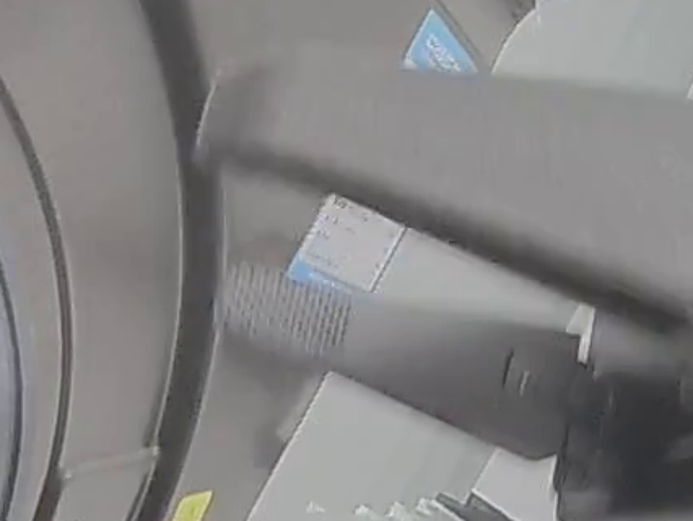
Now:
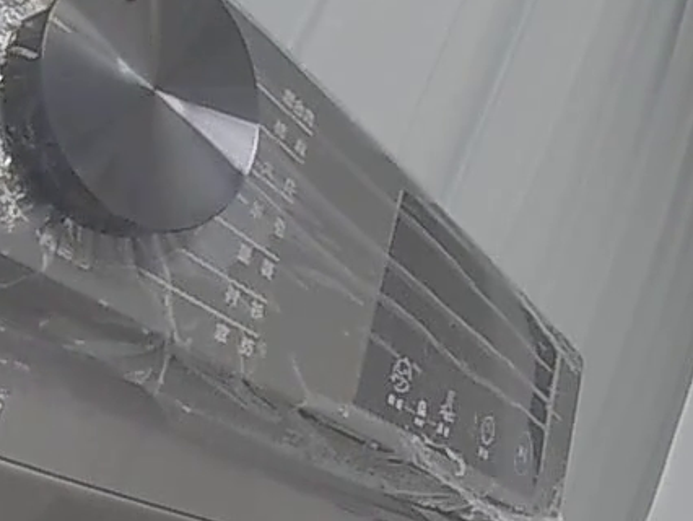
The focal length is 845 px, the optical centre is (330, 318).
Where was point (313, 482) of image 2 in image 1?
out of view
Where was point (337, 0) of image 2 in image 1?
out of view
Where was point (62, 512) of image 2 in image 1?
out of view
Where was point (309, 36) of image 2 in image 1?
out of view
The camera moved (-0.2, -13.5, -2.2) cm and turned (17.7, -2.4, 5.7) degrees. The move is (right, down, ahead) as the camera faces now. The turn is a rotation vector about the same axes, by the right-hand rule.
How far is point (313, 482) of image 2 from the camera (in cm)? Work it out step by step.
In image 1: out of view, so can't triangulate
Estimated depth ≈ 25.6 cm
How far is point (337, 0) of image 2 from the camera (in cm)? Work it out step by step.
In image 1: out of view, so can't triangulate
Estimated depth ≈ 98.3 cm
